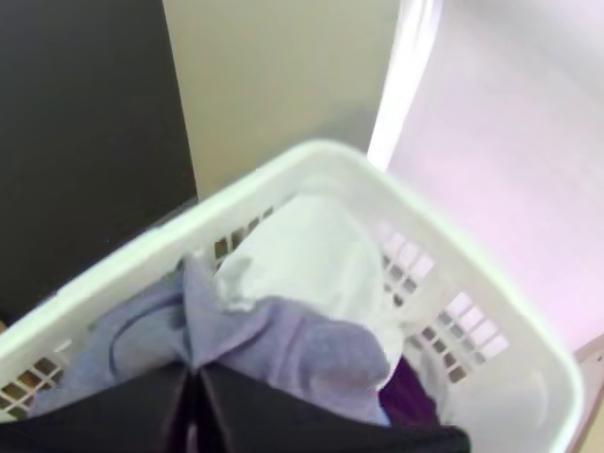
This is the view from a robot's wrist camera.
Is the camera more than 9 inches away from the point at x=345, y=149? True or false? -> true
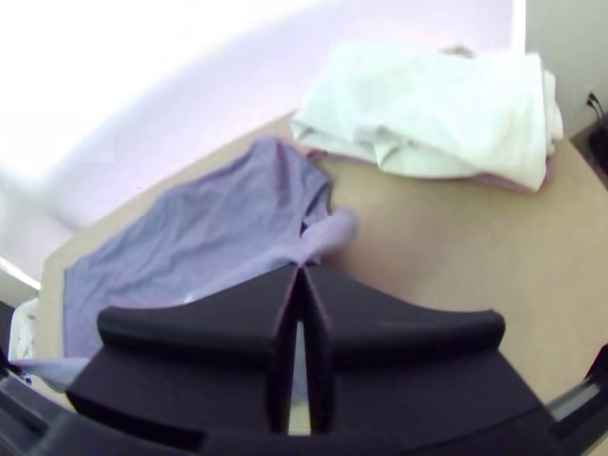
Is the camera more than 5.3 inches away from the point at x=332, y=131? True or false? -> true
